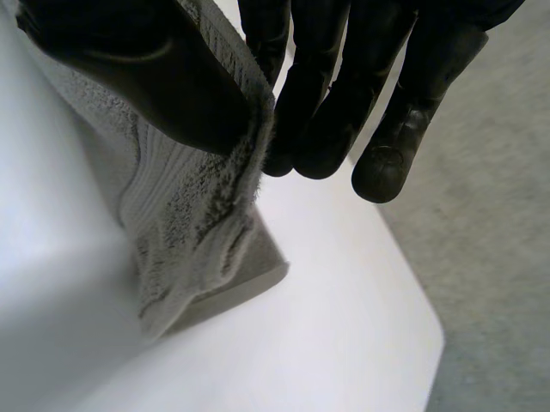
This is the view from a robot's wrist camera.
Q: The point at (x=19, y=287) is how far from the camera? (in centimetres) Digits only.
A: 22.1
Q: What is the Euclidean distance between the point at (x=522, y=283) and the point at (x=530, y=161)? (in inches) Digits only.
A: 8.8
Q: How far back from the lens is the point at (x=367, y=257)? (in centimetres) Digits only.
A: 59.7
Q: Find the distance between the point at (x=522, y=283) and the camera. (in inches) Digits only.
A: 24.2
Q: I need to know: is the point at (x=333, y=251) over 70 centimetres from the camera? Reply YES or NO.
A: NO
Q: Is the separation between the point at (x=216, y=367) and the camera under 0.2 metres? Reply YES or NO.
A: NO
